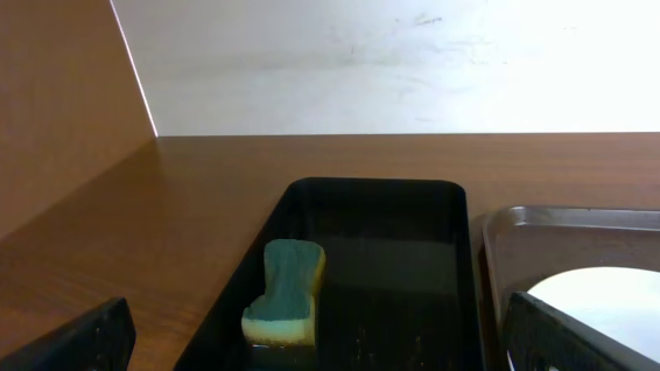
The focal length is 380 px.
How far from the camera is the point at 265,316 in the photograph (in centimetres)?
28.0

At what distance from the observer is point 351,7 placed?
1.745 ft

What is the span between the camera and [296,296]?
29.2 centimetres

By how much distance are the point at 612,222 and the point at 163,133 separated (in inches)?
27.44

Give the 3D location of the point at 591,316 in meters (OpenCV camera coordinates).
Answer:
(0.195, 0.097, 0.284)

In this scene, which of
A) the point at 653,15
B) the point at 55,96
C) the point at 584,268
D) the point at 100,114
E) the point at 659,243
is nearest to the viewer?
the point at 584,268

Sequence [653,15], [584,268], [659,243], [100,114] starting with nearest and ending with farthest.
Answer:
[584,268] → [659,243] → [653,15] → [100,114]

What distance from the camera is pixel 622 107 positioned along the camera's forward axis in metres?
0.523

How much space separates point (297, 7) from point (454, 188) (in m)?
0.352

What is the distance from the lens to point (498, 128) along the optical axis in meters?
0.575

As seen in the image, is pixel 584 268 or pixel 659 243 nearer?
pixel 584 268

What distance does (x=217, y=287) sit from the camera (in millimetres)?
355

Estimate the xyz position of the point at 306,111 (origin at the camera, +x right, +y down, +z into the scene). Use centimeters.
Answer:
(-4.0, -12.3, 62.7)

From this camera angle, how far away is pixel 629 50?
487 millimetres

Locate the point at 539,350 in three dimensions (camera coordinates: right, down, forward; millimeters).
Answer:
(44, 35, 81)

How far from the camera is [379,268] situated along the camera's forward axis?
1.158 feet

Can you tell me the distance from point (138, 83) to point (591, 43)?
708 millimetres

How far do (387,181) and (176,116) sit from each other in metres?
0.460

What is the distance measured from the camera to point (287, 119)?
2.110ft

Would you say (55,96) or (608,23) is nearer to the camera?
(608,23)

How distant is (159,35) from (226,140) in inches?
8.01

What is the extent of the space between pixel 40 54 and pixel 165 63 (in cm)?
18.1

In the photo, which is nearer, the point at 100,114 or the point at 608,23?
the point at 608,23
